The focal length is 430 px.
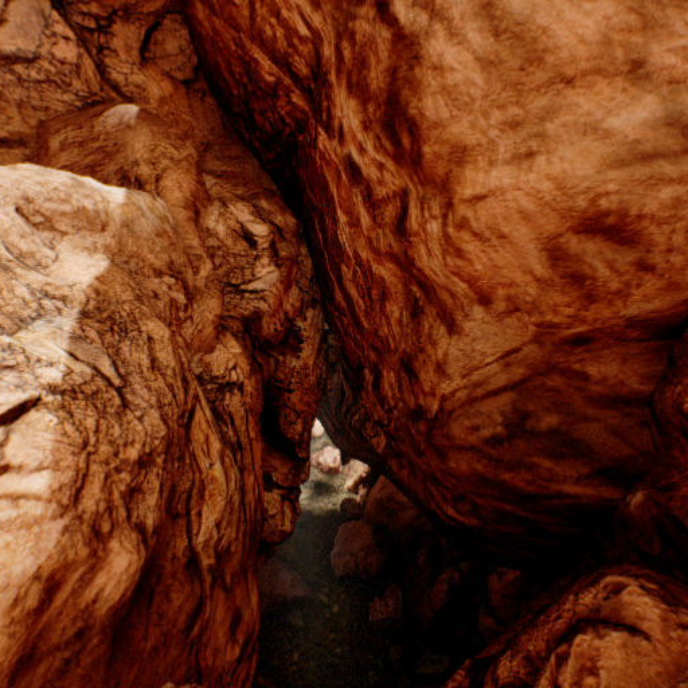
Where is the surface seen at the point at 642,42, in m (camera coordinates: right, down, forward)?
(4.96, -5.01, 6.69)

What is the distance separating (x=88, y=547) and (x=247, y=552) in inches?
187

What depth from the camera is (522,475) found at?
11.0 m

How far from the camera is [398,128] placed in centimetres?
884

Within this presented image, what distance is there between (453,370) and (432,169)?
4760 mm

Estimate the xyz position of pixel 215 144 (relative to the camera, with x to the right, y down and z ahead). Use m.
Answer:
(-5.05, -7.92, 16.47)

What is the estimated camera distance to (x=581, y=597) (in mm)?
8383

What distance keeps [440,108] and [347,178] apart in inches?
143

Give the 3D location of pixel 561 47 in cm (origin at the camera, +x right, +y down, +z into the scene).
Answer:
(362, -494, 675)

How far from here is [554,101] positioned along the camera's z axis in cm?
727

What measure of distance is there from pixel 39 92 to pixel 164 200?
5.51 metres

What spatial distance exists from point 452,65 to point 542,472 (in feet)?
30.7

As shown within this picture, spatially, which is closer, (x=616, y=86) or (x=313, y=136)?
(x=616, y=86)

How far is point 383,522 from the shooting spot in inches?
1160

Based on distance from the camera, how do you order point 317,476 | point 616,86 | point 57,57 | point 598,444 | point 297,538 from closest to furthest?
point 616,86, point 598,444, point 57,57, point 297,538, point 317,476

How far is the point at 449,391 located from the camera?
10.9 m

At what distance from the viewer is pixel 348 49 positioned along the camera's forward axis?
953cm

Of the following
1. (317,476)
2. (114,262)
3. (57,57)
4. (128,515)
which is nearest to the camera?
(128,515)

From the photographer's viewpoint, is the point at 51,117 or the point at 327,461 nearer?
the point at 51,117

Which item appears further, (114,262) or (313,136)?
(313,136)

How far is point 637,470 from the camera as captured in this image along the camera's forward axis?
10003mm

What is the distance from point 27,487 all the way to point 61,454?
19.4 inches

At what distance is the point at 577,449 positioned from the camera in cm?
1021
